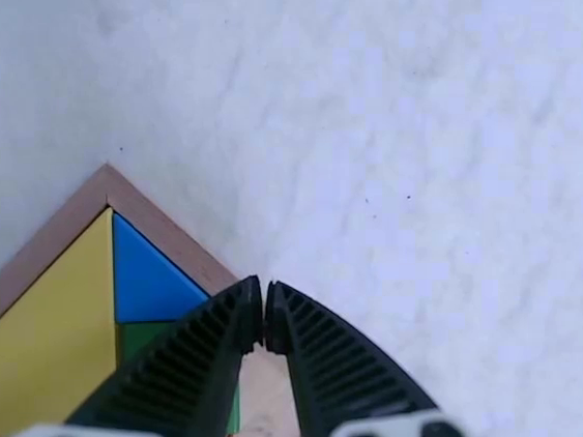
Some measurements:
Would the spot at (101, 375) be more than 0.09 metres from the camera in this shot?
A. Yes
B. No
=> A.
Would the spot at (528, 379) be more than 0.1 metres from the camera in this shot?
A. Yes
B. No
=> A.
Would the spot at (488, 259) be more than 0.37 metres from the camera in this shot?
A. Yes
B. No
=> B.
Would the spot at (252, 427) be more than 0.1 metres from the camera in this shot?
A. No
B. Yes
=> B.
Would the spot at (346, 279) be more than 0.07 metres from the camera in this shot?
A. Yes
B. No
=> A.
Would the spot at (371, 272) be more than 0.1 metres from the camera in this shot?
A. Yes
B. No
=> A.
